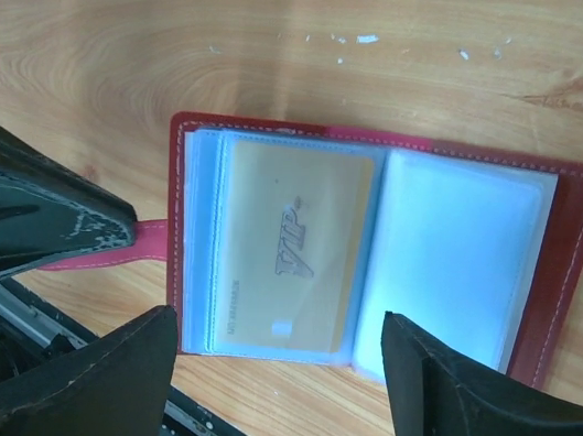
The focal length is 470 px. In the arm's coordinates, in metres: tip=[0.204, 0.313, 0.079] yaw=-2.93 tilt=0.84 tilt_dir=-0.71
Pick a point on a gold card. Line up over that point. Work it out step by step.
Gold card: at (295, 200)
Going straight down, the gripper lands at: (354, 280)
Gap right in the image ~ -0.018 m
Gap up in the image ~ 0.032 m
Image right, in the arm's axes = (cos(yaw), sin(yaw)) = (cos(-2.93), sin(-2.93)) = (-0.978, -0.210)
Image up, in the arm's axes = (-sin(yaw), cos(yaw)) = (0.210, -0.978)
Move = gap right * image right + gap up * image up = -0.018 * (-0.978, -0.210) + 0.032 * (0.210, -0.978) = (0.024, -0.028) m
Goal = tip + move = (0.204, 0.313) + (0.024, -0.028) = (0.228, 0.285) m
Distance to move = sqrt(0.024**2 + (-0.028)**2) = 0.037 m
Lined up already (within 0.02 m)? 0.037 >= 0.02, so no
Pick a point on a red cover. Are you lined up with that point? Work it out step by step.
Red cover: at (578, 195)
Going straight down, the gripper lands at: (354, 280)
Gap right in the image ~ 0.073 m
Gap up in the image ~ 0.036 m
Image right, in the arm's axes = (cos(yaw), sin(yaw)) = (cos(-2.93), sin(-2.93)) = (-0.978, -0.210)
Image up, in the arm's axes = (-sin(yaw), cos(yaw)) = (0.210, -0.978)
Move = gap right * image right + gap up * image up = 0.073 * (-0.978, -0.210) + 0.036 * (0.210, -0.978) = (-0.064, -0.051) m
Goal = tip + move = (0.204, 0.313) + (-0.064, -0.051) = (0.140, 0.262) m
Distance to move = sqrt((-0.064)**2 + (-0.051)**2) = 0.082 m
Lined up (within 0.02 m)? 0.082 >= 0.02, so no
